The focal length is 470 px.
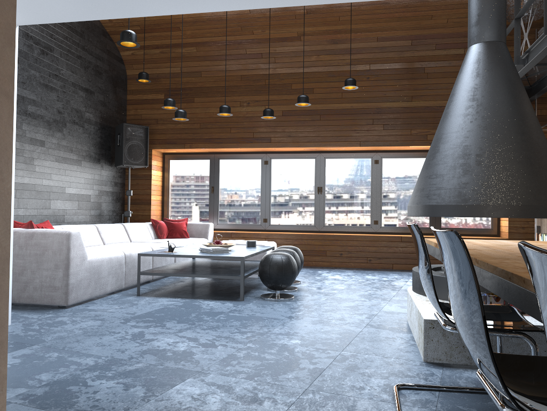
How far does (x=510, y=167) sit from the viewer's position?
3262 millimetres

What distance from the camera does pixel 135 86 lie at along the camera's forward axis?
8.43 meters

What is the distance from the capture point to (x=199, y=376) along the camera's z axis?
8.12 feet

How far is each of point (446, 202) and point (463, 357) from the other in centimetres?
111

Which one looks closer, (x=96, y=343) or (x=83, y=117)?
(x=96, y=343)

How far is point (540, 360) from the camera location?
1.45 m

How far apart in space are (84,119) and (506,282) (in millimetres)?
7093

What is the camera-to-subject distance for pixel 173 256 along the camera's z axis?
15.6ft

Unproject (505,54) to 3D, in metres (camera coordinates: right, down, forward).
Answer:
(1.77, -1.14, 3.62)

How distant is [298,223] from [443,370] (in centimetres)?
571

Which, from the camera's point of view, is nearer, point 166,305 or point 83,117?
point 166,305

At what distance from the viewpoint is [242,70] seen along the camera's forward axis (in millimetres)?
8045

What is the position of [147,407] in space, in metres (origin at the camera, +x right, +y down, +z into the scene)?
(-0.55, 0.89, 2.07)

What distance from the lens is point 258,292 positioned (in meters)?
5.10

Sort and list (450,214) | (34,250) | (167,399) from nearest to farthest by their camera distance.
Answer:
(167,399), (450,214), (34,250)

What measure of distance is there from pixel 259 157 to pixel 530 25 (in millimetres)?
4500

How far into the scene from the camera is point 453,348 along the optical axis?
9.03 ft

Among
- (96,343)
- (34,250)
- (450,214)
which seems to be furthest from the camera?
(34,250)

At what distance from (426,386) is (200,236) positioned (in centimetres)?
583

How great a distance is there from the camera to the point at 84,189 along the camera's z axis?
7201 mm

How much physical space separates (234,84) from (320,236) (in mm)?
2957

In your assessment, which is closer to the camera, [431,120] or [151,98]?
[431,120]

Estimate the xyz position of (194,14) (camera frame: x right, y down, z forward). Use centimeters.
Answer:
(-122, -292, 727)
